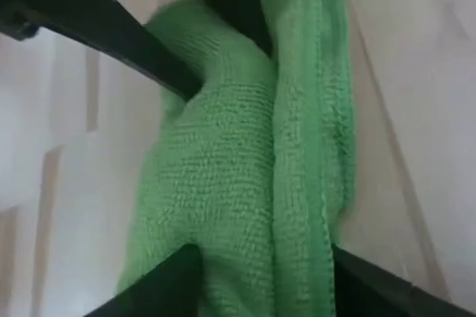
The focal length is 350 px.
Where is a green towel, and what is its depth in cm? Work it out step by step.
Pixel: (247, 177)
Edge pixels: (141, 180), (348, 201)
Size in the image = √((348 − 141)² + (201 − 180)²) = 208 px
Real size ≈ 6.8 cm
Depth = focal length × real size ÷ size in the image = 350 × 6.8 ÷ 208 = 11.4 cm
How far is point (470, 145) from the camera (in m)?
0.089
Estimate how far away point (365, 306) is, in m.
0.075
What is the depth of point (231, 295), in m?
0.097
